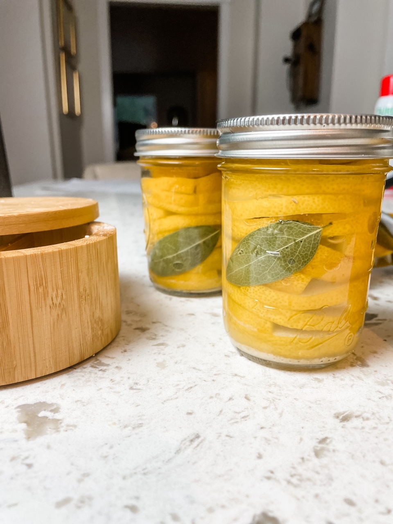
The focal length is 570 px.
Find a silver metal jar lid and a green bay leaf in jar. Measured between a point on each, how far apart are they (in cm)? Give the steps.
Silver metal jar lid: at (176, 142), depth ≈ 39.8 cm
Green bay leaf in jar: at (273, 252), depth ≈ 31.6 cm
Difference in the image plane ≈ 9.8 cm
Depth difference = 39.8 - 31.6 = 8.2 cm
Straight-line distance = √(difference in the image plane² + depth difference²) = √(9.8² + 8.2²) = 12.8 cm
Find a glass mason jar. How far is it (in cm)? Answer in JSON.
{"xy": [181, 209], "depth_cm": 41.7}
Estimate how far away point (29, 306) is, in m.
0.310
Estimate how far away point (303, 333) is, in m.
0.325
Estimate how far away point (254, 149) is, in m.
0.307
